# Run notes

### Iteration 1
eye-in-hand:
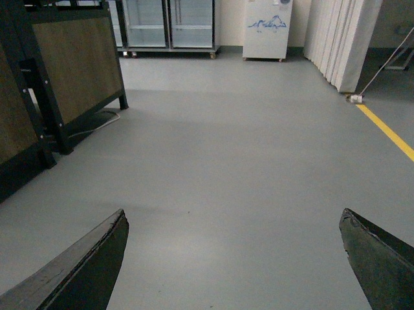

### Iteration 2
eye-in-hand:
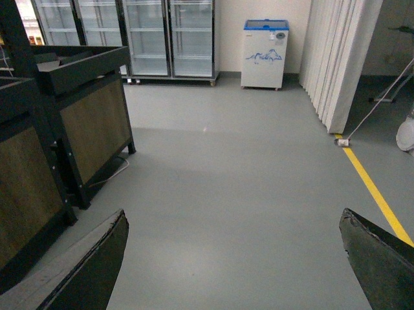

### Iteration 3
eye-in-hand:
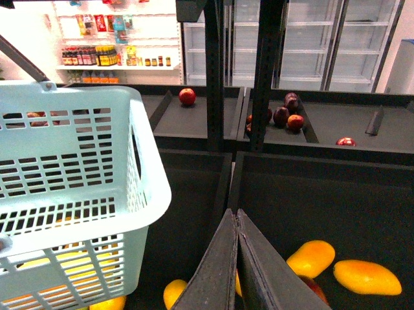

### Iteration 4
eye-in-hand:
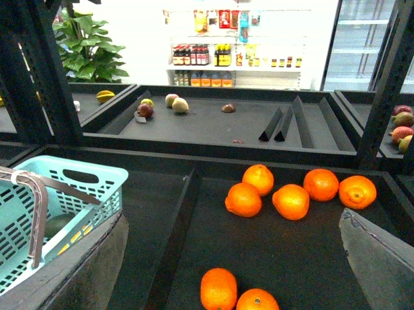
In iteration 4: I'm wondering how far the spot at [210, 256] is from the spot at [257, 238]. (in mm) 124
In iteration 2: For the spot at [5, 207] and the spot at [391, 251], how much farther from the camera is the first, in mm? 857
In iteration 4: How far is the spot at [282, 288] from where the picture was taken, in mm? 522
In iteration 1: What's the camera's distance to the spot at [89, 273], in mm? 73
